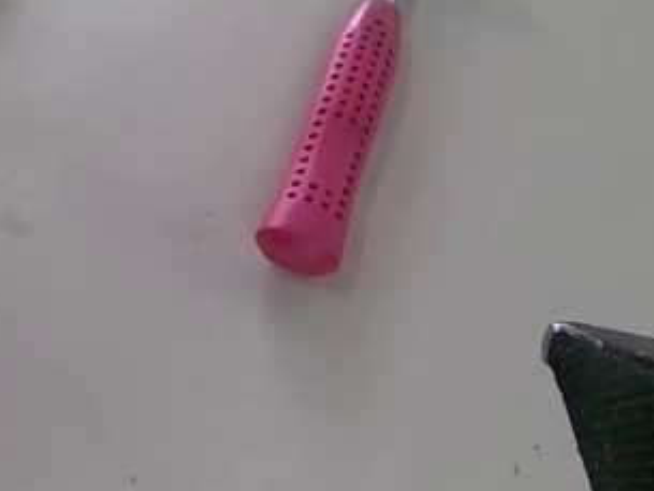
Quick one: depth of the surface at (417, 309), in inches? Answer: 9.1in from the camera.
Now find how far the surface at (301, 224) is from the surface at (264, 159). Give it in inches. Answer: It's about 1.2in.
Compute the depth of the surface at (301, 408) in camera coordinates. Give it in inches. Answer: About 8.3in from the camera.
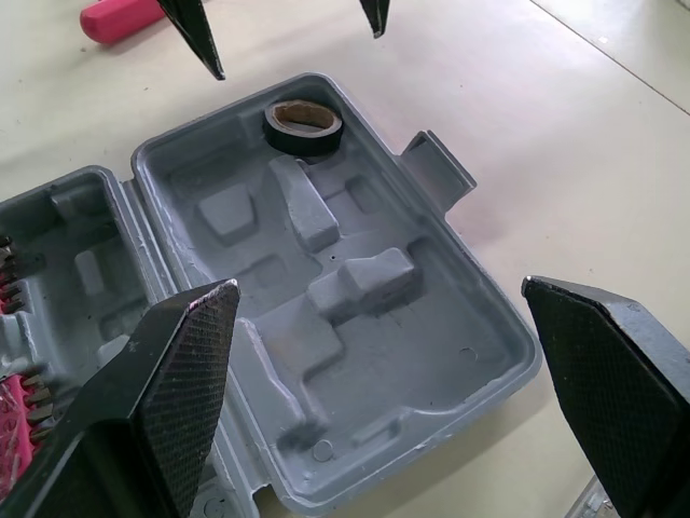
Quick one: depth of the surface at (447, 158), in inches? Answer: 7.8in from the camera.
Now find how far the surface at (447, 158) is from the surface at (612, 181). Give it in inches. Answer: It's about 3.9in.
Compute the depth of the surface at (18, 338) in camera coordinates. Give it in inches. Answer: About 7.4in from the camera.
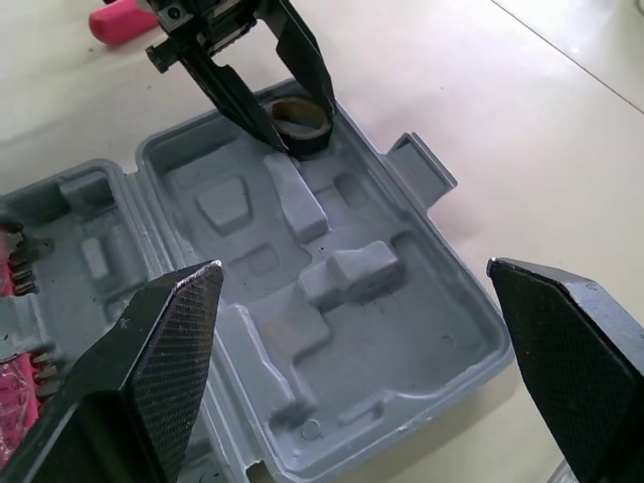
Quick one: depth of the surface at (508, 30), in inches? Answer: 11.4in from the camera.
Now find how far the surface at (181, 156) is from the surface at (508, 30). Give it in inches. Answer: It's about 9.9in.
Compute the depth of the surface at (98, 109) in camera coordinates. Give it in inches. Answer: About 10.4in from the camera.
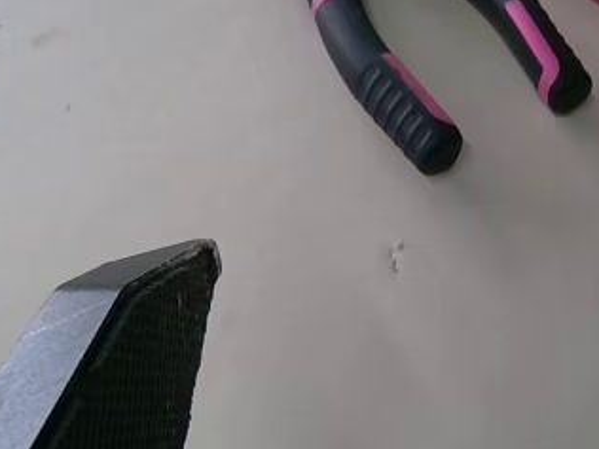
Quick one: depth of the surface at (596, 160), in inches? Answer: 6.9in from the camera.
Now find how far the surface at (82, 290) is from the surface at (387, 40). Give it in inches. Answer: It's about 5.7in.
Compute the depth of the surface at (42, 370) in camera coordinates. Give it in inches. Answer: About 2.7in from the camera.
